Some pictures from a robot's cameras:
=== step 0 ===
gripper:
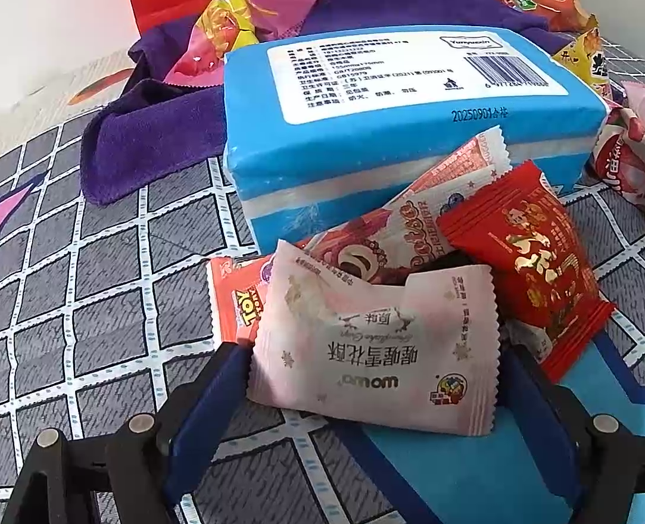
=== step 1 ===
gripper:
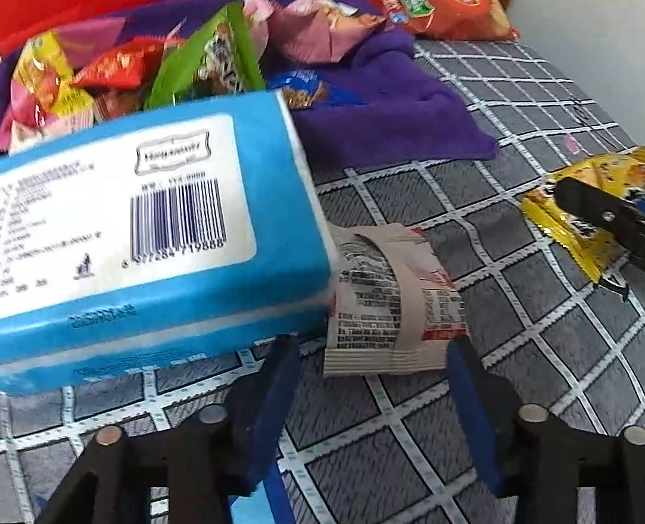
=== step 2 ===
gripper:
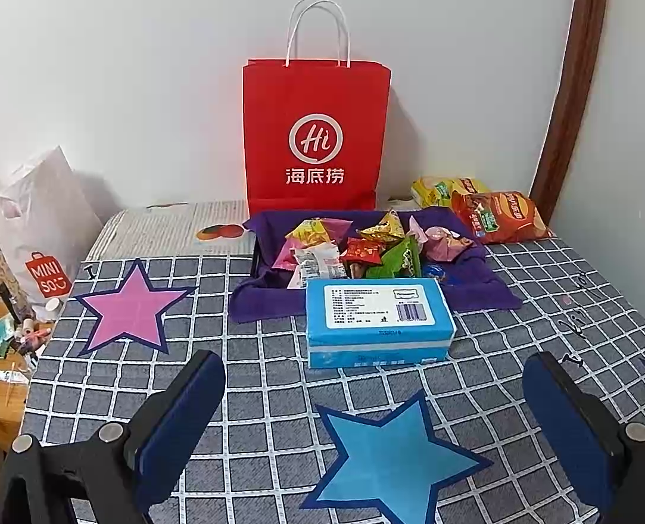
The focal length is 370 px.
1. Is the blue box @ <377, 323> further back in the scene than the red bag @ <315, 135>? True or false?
false
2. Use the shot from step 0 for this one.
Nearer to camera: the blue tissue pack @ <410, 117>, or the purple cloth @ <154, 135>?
the blue tissue pack
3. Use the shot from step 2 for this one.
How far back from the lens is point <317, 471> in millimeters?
288mm
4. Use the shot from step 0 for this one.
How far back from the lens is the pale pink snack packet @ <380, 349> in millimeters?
96mm
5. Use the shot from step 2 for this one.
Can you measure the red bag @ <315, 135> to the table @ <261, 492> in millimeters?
487mm
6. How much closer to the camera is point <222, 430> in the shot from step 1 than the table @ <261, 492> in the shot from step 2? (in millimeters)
195mm
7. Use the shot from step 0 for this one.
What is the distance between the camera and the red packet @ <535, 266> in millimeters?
100mm
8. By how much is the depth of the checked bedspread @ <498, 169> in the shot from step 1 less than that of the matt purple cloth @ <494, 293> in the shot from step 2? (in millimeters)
248mm
